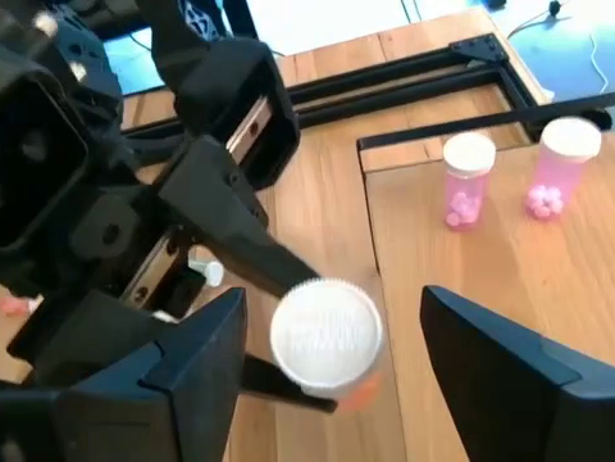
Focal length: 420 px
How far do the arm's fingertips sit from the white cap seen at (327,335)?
0.5 inches
